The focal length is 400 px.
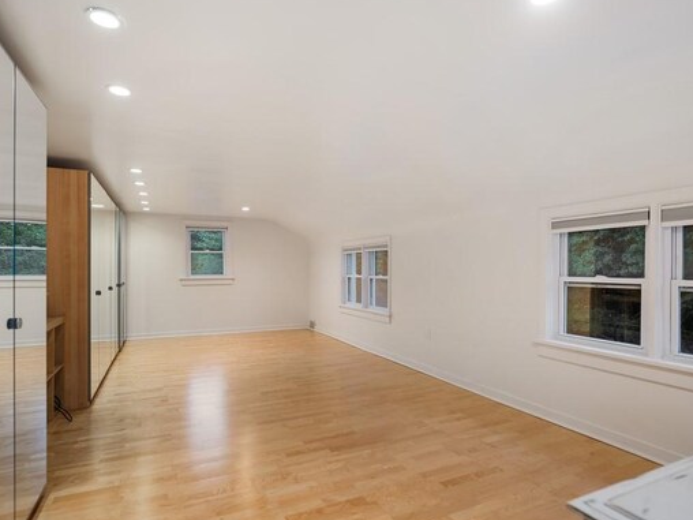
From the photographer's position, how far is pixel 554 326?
3.44m

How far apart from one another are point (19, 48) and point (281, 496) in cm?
261

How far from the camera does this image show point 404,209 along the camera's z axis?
190 inches

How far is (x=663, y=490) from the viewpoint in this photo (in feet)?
2.79

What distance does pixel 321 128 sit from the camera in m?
2.87

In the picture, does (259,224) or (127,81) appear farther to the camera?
(259,224)

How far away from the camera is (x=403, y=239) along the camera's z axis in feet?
17.7

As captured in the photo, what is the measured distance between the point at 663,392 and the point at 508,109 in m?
2.14

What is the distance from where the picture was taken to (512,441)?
2.93 metres

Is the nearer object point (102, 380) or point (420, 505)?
point (420, 505)

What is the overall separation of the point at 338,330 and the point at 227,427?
4.01 metres

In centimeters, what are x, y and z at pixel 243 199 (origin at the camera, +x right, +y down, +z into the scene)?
(-152, -88, 593)

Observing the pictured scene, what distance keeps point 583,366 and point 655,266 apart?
921mm

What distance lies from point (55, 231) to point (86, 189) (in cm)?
45

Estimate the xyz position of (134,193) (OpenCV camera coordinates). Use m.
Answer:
(-2.87, -0.90, 5.44)

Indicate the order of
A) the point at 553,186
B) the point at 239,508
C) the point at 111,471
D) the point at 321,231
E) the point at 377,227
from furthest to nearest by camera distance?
the point at 321,231 > the point at 377,227 > the point at 553,186 > the point at 111,471 > the point at 239,508

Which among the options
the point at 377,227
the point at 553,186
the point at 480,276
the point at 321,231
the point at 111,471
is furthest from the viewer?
the point at 321,231

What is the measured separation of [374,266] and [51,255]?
4.16 meters

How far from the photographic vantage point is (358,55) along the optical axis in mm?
1897

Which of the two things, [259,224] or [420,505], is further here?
[259,224]

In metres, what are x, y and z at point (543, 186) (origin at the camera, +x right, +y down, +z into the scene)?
(1.62, -0.60, 3.28)

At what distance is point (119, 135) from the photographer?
10.3 ft

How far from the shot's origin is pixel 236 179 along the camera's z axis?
4.59m
